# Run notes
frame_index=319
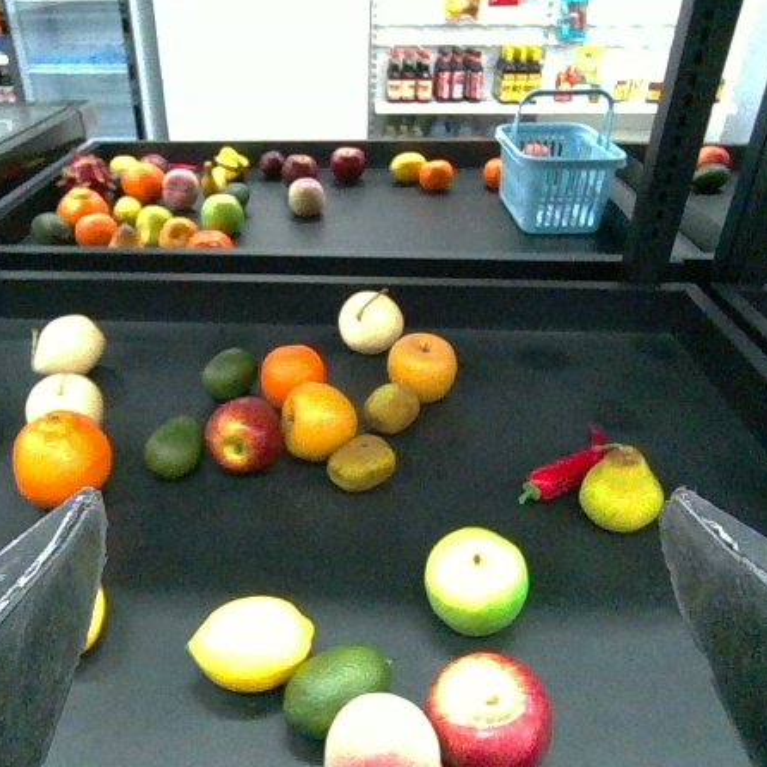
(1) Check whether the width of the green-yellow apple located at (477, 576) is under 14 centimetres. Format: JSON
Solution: {"value": true}
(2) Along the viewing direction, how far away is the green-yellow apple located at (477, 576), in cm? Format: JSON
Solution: {"value_cm": 53.9}
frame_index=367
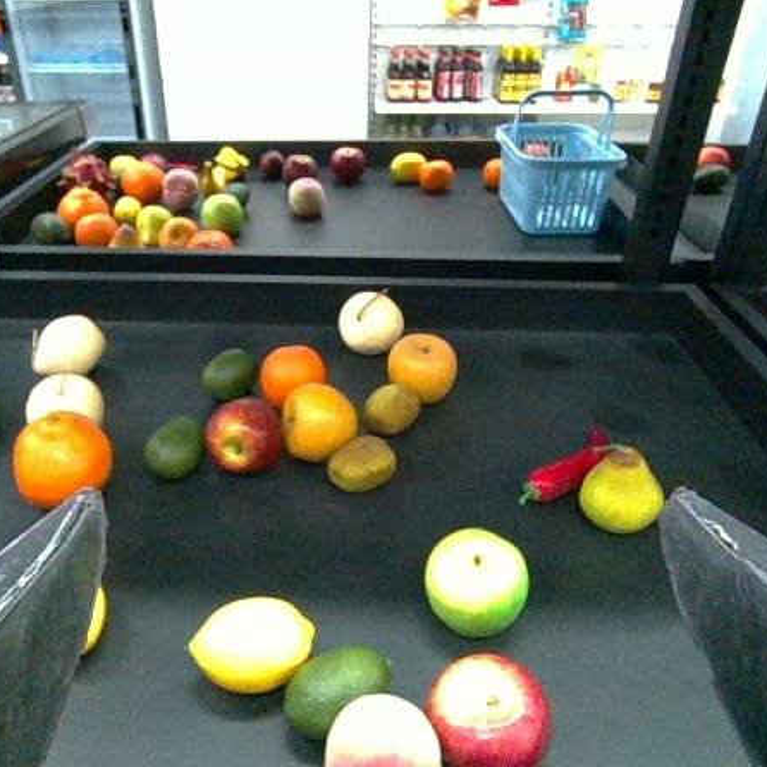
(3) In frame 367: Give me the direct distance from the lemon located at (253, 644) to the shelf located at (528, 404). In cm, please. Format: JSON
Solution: {"value_cm": 48.6}
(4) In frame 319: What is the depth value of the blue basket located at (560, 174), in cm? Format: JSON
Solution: {"value_cm": 130.6}
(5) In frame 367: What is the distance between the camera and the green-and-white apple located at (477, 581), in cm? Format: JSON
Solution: {"value_cm": 53.8}
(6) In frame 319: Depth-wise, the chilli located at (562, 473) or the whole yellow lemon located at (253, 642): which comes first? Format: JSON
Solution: {"value": "whole yellow lemon"}
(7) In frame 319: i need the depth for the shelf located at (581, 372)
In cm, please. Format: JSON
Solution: {"value_cm": 91.0}
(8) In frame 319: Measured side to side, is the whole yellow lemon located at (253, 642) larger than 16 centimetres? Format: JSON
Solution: {"value": false}
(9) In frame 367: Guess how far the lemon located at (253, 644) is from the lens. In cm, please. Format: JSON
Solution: {"value_cm": 50.2}
